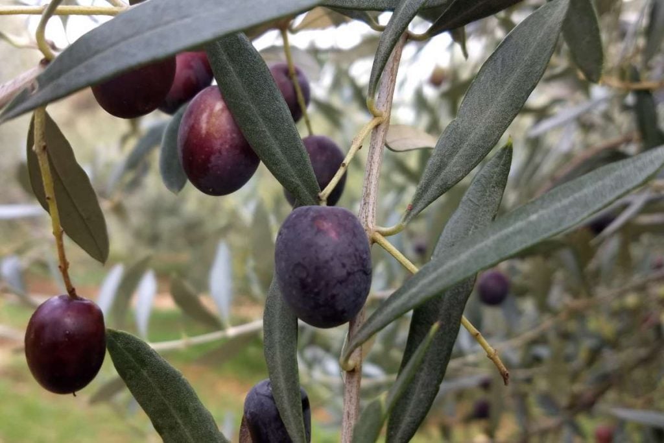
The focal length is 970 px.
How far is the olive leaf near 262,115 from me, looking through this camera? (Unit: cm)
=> 18.6
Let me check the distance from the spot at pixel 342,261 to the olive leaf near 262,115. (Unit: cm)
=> 3.6
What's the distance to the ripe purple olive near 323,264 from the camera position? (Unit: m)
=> 0.168
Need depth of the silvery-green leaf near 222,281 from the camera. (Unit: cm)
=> 40.6
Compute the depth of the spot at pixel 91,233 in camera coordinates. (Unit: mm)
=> 215
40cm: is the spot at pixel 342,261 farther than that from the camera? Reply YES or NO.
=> NO.
